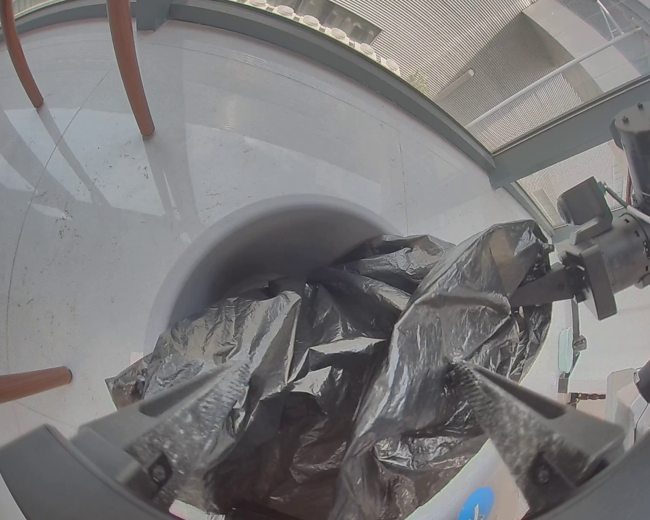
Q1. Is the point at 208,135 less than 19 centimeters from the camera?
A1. no

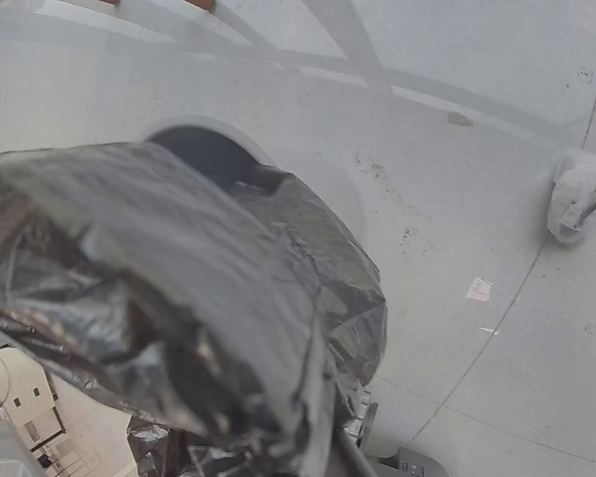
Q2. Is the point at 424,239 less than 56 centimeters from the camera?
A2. yes

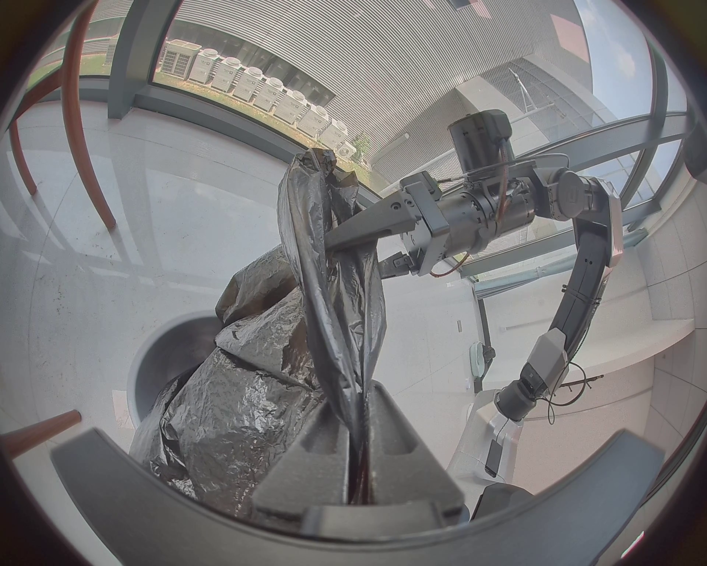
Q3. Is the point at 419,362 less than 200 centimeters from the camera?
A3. yes

